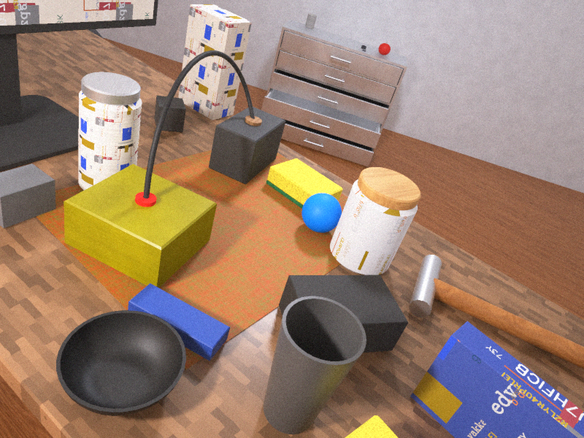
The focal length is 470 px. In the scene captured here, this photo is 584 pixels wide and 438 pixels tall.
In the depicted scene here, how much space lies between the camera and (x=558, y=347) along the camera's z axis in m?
0.58

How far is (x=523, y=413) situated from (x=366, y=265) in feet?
0.83

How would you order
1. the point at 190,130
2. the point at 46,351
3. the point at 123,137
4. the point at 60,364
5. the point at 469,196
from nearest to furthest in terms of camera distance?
the point at 60,364 < the point at 46,351 < the point at 123,137 < the point at 190,130 < the point at 469,196

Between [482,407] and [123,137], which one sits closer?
[482,407]

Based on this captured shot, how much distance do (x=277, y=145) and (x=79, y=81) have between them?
40.4cm

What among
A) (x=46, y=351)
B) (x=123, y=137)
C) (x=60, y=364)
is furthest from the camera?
(x=123, y=137)

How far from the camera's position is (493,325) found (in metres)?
0.60

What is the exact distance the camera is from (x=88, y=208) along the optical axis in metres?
0.49

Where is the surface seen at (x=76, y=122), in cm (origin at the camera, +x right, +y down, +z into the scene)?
(-33.8, -15.2, 73.3)

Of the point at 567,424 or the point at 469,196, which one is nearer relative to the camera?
the point at 567,424

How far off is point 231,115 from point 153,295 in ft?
1.76

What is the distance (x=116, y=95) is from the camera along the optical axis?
0.53m

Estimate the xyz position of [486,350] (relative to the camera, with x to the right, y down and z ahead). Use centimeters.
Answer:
(17.6, 11.9, 42.3)

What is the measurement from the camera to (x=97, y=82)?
0.54 m

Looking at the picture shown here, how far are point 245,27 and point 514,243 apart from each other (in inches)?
75.39

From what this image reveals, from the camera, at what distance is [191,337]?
445mm

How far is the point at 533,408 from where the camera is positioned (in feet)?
1.27

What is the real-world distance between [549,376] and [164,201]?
0.50m

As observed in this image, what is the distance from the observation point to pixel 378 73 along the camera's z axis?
7.954 ft

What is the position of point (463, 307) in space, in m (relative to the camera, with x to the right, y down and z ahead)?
(0.222, 0.114, 0.602)

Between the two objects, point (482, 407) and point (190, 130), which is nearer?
point (482, 407)

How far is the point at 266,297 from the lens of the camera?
541 millimetres

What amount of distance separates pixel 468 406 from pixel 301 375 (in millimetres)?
183
